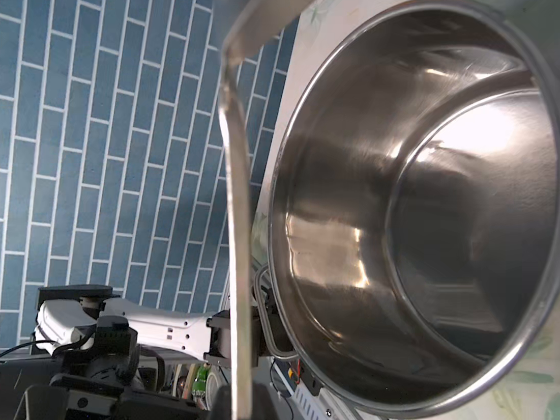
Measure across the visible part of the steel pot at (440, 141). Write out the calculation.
True span ≈ 22.6 cm
Edges: (406, 3), (511, 368)
Span in the image = √((511 - 406)² + (368 - 3)²) = 380 px
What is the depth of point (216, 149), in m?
0.788
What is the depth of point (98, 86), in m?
0.677
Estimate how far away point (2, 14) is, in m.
0.598
